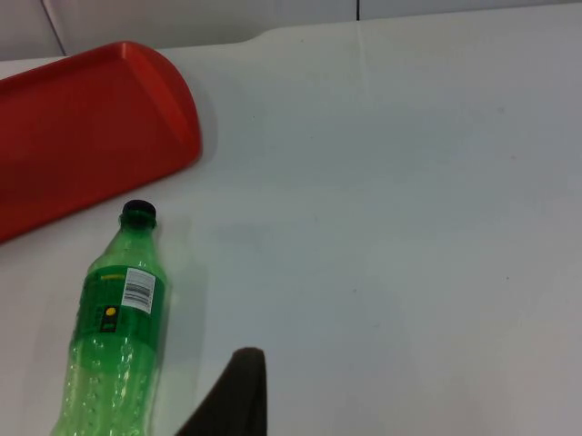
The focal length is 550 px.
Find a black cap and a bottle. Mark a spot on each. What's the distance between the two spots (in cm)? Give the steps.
Black cap: pixel (138, 213), depth ≈ 47.8 cm
Bottle: pixel (112, 370), depth ≈ 37.8 cm
Offset across the image ≈ 11.0 cm
Depth offset = 47.8 − 37.8 = 10.0 cm
Total distance = √(offset across the image² + depth offset²) = √(11.0² + 10.0²) = 14.9 cm
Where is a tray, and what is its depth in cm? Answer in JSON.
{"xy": [97, 123], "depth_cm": 62.6}
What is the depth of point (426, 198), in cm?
52.2
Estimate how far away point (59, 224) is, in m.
0.54
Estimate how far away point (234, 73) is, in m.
0.67
